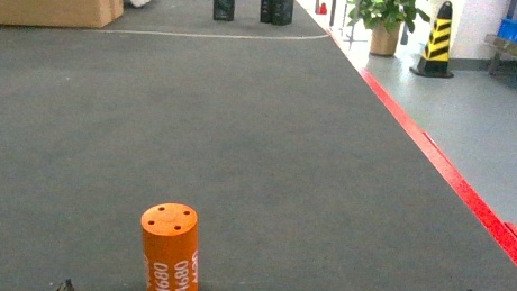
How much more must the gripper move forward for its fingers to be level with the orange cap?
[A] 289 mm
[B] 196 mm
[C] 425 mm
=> B
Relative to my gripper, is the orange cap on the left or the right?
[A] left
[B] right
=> A
